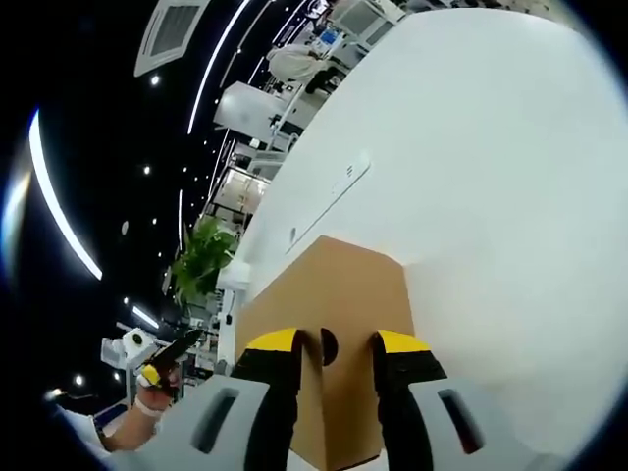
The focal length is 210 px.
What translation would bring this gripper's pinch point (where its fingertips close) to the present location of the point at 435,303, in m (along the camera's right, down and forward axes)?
(0.075, -0.004, 0.016)

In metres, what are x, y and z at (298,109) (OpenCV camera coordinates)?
(-0.386, -1.785, 2.406)

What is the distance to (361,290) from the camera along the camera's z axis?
0.429ft

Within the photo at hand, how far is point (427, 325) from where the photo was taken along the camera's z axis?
0.142 m

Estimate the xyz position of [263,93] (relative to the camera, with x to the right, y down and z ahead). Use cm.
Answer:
(-152.1, -350.1, 387.3)

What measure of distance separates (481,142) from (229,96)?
17.703 ft

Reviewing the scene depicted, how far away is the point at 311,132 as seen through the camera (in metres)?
0.660

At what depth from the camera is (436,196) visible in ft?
0.566

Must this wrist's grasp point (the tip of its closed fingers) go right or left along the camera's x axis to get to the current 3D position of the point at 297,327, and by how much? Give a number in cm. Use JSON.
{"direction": "left", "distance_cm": 3.0}

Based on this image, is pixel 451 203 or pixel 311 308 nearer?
pixel 311 308

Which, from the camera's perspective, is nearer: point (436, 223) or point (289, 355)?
point (289, 355)

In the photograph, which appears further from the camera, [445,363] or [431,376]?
[445,363]

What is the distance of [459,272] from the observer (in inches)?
5.25

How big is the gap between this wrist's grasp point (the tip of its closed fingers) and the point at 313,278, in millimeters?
37

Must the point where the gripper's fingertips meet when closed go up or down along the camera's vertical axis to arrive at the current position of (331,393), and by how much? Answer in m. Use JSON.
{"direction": "down", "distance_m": 0.022}

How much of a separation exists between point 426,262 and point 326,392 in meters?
0.131

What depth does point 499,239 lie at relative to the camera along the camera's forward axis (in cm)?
11.0

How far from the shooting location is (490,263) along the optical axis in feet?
0.370

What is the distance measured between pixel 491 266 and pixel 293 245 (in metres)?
0.377

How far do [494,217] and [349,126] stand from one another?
1.196 feet

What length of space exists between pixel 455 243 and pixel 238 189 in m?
5.004

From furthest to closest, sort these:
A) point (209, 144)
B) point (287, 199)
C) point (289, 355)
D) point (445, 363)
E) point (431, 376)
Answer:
point (209, 144)
point (287, 199)
point (445, 363)
point (289, 355)
point (431, 376)

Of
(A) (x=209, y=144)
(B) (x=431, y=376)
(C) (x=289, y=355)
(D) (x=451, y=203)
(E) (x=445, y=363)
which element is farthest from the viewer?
(A) (x=209, y=144)

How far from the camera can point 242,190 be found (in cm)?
451.4

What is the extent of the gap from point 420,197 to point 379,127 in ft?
0.574

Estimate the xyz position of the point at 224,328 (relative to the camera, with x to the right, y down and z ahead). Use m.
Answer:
(-0.642, 0.553, 1.093)

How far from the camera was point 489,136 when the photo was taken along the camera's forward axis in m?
0.127
